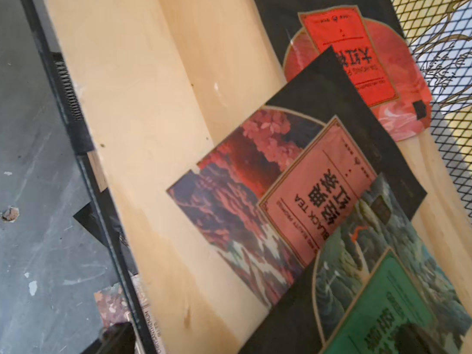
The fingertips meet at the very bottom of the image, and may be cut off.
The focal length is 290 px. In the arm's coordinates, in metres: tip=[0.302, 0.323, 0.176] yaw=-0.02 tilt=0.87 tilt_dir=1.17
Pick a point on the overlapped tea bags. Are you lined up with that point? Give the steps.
Overlapped tea bags: pixel (290, 199)
Where the gripper would land if lowered vertically: (262, 339)
Gap right in the image: about 0.007 m
Gap up in the image: about 0.042 m
Image right, in the arm's axes = (cos(yaw), sin(yaw)) = (cos(-0.02), sin(-0.02)) = (1.000, -0.020)
Image up, in the arm's axes = (-sin(yaw), cos(yaw)) = (0.020, 1.000)
Move = gap right * image right + gap up * image up = 0.007 * (1.000, -0.020) + 0.042 * (0.020, 1.000) = (0.008, 0.042) m
New position = tip + move = (0.302, 0.323) + (0.008, 0.042) = (0.310, 0.365) m
Length of the move = sqrt(0.008^2 + 0.042^2) = 0.043 m
Lined up (within 0.02 m)? 0.043 >= 0.02, so no
